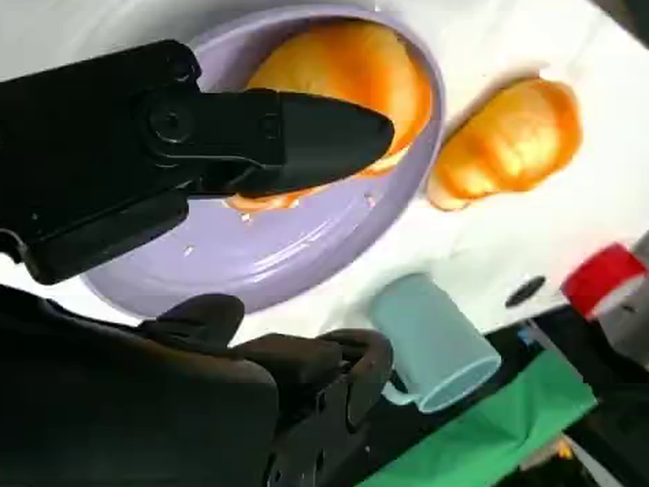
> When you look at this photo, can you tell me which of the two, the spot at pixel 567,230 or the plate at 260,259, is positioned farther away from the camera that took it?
The more distant is the spot at pixel 567,230.
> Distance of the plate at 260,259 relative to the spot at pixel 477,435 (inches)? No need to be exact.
They're about 30 inches apart.
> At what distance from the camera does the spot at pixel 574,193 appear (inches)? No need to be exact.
Somewhere near 20 inches.
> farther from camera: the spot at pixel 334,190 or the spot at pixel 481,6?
It would be the spot at pixel 334,190.
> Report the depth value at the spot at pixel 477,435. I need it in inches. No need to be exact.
Its depth is about 37 inches.
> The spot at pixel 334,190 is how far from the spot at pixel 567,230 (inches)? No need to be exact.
Roughly 14 inches.
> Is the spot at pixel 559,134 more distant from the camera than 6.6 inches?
Yes
